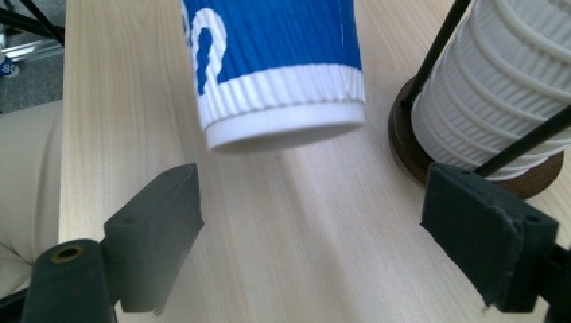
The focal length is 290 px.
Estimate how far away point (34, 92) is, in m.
1.16
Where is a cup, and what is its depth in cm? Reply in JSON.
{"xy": [274, 49], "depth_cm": 8.1}
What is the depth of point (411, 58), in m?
0.23
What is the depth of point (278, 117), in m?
0.08
